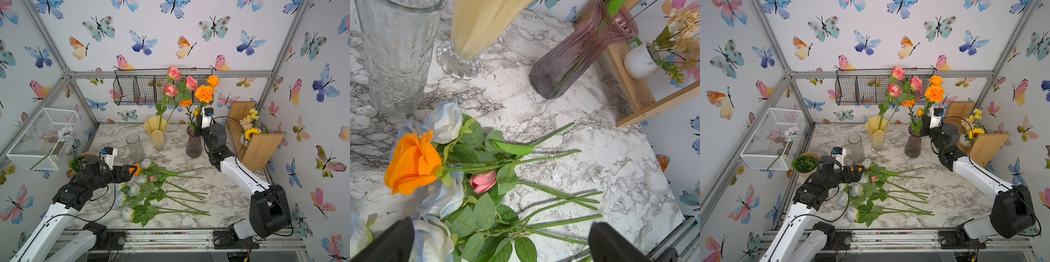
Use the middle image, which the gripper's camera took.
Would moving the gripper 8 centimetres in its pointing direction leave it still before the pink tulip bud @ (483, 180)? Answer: Yes
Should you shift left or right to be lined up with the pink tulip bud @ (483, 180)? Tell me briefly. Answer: Left!
